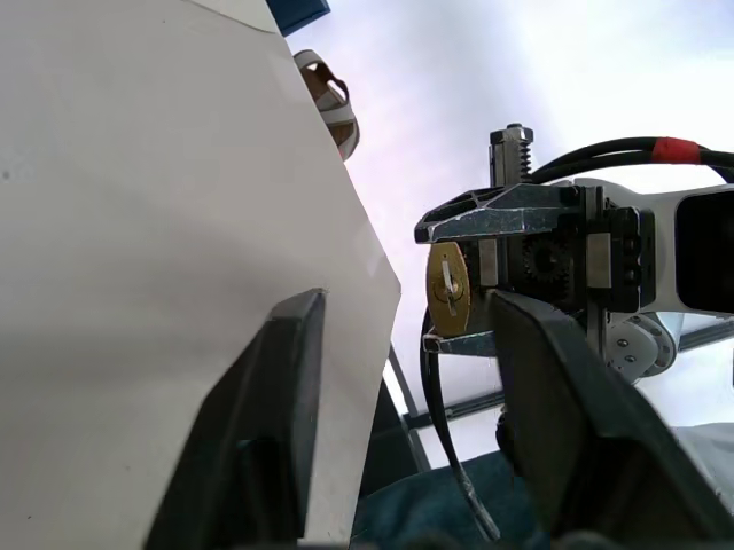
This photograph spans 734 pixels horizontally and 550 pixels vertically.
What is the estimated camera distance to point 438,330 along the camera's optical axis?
0.422 feet

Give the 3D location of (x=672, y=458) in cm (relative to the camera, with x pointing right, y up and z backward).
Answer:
(4.1, -2.5, -6.0)

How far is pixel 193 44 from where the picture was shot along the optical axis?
34.9 centimetres

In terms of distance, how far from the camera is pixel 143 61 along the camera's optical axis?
27.8 centimetres

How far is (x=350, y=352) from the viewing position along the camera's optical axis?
0.40 m

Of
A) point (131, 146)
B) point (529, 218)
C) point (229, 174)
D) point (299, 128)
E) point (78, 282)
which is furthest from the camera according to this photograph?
point (299, 128)

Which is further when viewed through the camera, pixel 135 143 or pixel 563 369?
pixel 135 143

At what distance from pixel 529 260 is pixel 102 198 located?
183mm

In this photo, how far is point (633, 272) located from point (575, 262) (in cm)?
1.8

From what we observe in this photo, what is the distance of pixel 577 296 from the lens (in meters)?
0.15

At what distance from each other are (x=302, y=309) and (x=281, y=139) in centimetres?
39.5

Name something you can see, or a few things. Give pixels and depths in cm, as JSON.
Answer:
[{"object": "padlock", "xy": [449, 287], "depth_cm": 12.1}]

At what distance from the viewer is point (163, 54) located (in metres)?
0.30

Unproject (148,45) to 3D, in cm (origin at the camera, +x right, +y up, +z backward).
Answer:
(-14.0, 15.0, -28.9)

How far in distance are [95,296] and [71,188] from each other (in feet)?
0.16

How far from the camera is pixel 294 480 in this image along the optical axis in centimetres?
6.8

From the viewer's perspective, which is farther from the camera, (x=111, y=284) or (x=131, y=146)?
(x=131, y=146)

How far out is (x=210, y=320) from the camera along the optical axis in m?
0.24
